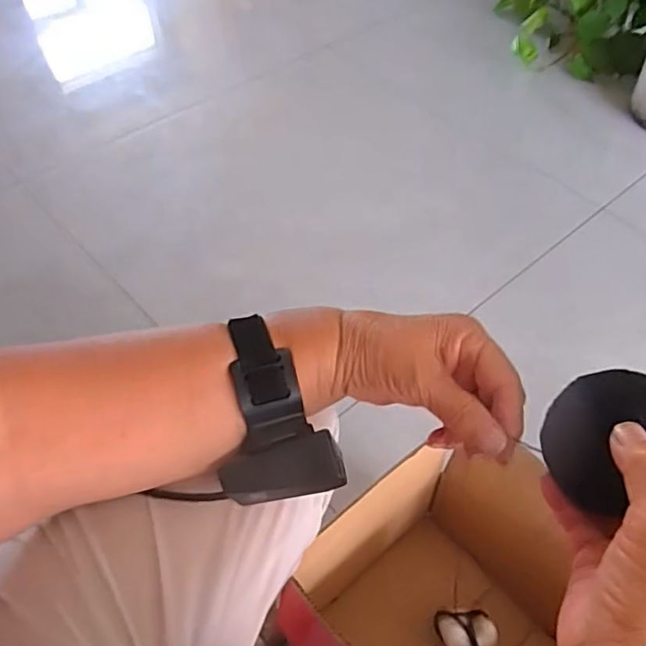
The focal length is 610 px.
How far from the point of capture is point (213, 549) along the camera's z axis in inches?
14.47

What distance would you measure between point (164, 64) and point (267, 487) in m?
1.357

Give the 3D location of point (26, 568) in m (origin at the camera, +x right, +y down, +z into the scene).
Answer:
(-0.173, 0.146, 0.363)

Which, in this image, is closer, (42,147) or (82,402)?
(82,402)

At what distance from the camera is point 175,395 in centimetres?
35.1

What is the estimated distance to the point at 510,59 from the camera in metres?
1.464

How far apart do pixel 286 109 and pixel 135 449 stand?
1.179 metres

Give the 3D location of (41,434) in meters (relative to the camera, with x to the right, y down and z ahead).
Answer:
(-0.144, 0.060, 0.326)

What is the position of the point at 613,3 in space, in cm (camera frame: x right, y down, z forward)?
(64.2, -69.1, 135.3)

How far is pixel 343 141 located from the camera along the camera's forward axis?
133.1cm

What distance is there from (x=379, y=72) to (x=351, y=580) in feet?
3.856

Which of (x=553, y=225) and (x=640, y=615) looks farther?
(x=553, y=225)

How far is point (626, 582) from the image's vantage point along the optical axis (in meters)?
0.243

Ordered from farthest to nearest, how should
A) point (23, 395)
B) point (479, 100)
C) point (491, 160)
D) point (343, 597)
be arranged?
point (479, 100), point (491, 160), point (343, 597), point (23, 395)

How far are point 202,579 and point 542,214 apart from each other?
3.299 feet

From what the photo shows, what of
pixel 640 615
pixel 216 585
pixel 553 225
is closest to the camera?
pixel 640 615

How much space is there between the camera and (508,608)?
0.711 meters

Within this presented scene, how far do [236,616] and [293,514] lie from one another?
0.072 meters

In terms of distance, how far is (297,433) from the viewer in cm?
35.8

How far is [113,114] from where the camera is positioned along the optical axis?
1.418 m

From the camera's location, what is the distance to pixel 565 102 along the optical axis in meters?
1.391

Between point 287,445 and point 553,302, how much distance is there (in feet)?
2.664

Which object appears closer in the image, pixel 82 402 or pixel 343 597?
pixel 82 402
